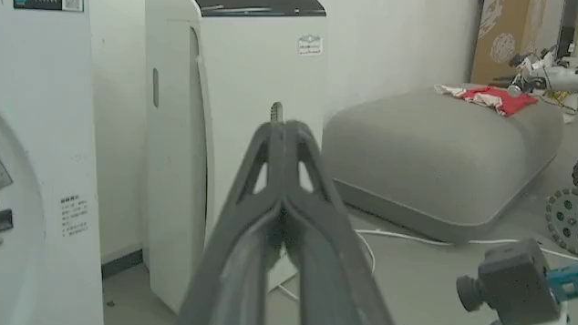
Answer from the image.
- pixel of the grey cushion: (440, 157)
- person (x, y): No person in view.
